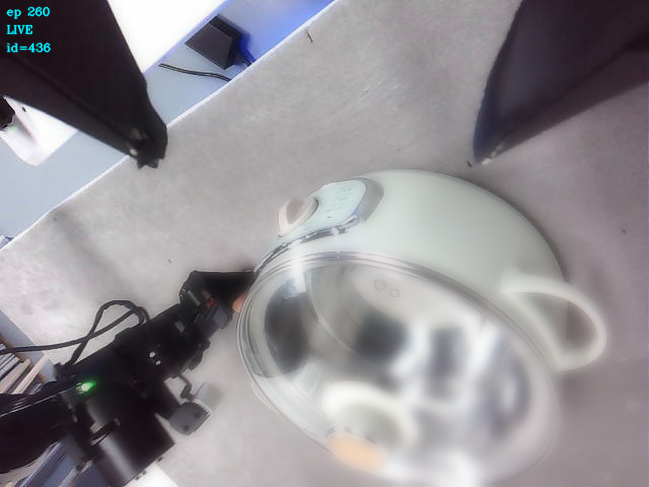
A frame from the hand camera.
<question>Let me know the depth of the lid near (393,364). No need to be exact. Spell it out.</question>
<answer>forty-five centimetres</answer>
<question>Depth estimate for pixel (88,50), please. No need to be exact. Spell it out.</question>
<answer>ten centimetres</answer>
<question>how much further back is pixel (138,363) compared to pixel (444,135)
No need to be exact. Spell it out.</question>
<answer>six centimetres</answer>
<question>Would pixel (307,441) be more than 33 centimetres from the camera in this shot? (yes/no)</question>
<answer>yes</answer>
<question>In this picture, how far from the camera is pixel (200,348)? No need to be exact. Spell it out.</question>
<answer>forty-seven centimetres</answer>
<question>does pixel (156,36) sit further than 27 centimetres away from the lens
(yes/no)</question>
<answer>yes</answer>
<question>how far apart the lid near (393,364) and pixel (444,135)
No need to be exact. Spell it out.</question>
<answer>twenty-two centimetres</answer>
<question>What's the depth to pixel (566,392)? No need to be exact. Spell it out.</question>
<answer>forty-six centimetres</answer>
